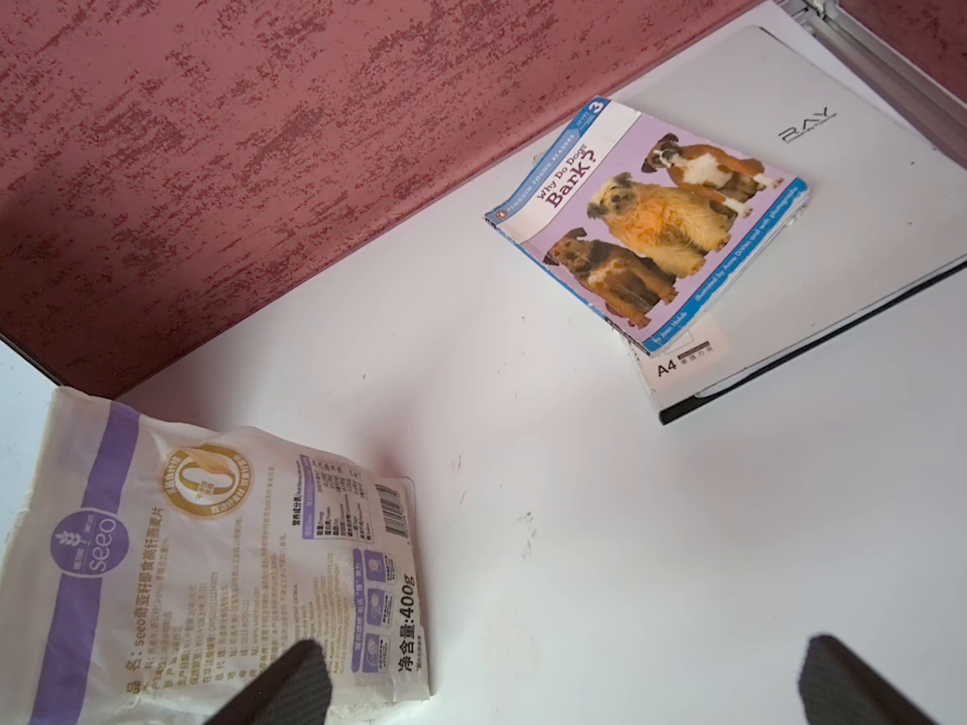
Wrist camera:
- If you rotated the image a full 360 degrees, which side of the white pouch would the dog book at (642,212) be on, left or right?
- right
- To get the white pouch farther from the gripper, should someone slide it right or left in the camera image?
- left
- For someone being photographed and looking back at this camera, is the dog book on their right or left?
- left
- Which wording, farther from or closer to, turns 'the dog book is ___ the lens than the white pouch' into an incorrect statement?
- closer to
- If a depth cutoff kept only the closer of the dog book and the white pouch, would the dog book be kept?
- no
